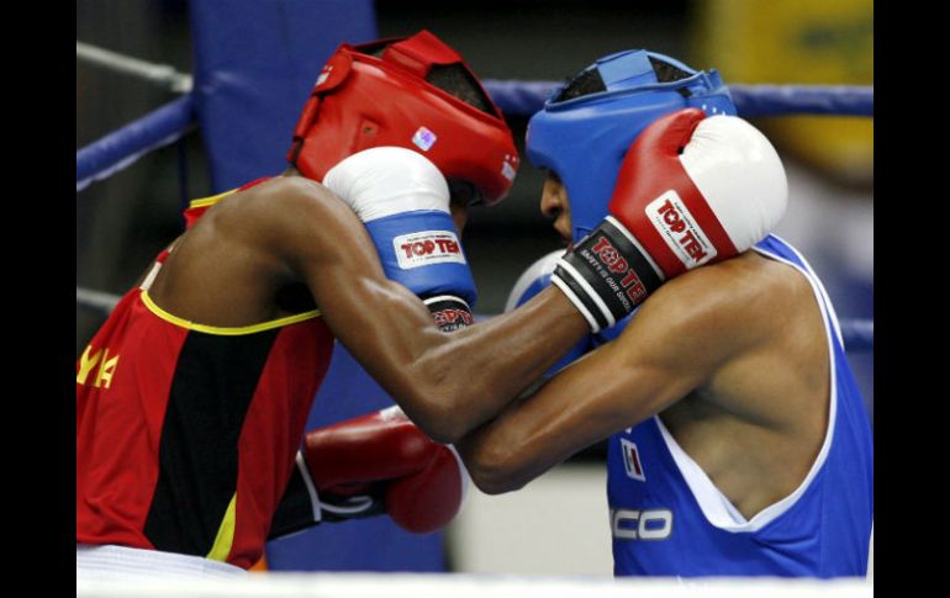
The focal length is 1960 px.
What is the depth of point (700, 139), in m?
2.235
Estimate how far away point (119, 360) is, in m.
2.381
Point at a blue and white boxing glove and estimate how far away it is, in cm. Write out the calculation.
Position in the image: (410, 226)
Endpoints: (363, 152), (469, 324)
Span in pixels = sqrt((469 - 363)**2 + (324 - 152)**2) = 202 px
Real span ~ 23.8 cm
Depth = focal length * real span / span in pixels = 1960 * 23.8 / 202 = 230.9 cm
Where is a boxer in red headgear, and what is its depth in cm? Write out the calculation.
Position in the image: (280, 323)
Endpoints: (136, 567), (465, 64)
Span in pixels = sqrt((465 - 136)**2 + (567 - 64)**2) = 601 px
Real span ~ 72.6 cm
Depth = focal length * real span / span in pixels = 1960 * 72.6 / 601 = 236.8 cm
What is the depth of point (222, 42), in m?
2.993
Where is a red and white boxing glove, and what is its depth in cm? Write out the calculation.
Position in the image: (675, 212)
Endpoints: (571, 301), (764, 136)
Span in pixels = sqrt((764 - 571)**2 + (301 - 136)**2) = 254 px
Real span ~ 28.7 cm
Depth = focal length * real span / span in pixels = 1960 * 28.7 / 254 = 221.5 cm
